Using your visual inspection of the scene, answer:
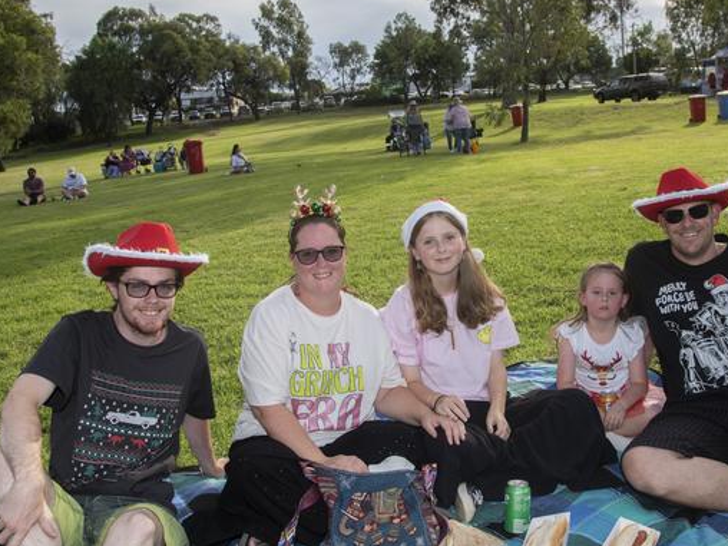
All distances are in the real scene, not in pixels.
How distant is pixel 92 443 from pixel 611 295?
112 inches

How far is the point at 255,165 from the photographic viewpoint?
91.0 ft

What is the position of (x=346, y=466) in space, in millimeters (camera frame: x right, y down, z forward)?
(-80, 871, 3258)

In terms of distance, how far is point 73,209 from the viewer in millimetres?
18722

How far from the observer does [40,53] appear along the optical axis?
3414cm

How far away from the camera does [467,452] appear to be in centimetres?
349

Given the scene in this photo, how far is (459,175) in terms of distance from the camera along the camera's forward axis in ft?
57.7

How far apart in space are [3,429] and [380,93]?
241 feet

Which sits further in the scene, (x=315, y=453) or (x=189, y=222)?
(x=189, y=222)

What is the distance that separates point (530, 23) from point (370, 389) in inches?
898

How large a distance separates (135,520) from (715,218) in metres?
3.15

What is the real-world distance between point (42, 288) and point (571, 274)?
21.5ft

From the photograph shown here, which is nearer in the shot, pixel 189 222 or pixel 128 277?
pixel 128 277

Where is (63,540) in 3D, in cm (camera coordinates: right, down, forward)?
(-117, 105, 283)

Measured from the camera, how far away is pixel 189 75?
6799 centimetres

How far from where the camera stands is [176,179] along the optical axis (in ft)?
83.3

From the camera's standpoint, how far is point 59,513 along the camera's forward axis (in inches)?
111

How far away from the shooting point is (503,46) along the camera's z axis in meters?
24.4

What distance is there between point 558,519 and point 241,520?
55.6 inches

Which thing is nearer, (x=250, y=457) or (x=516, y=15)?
(x=250, y=457)

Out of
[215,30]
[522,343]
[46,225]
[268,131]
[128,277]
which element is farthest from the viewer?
[215,30]

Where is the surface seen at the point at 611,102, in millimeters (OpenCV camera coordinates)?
(14152, -9759, 41611)

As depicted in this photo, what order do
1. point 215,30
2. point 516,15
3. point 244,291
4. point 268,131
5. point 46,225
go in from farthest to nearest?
point 215,30 → point 268,131 → point 516,15 → point 46,225 → point 244,291
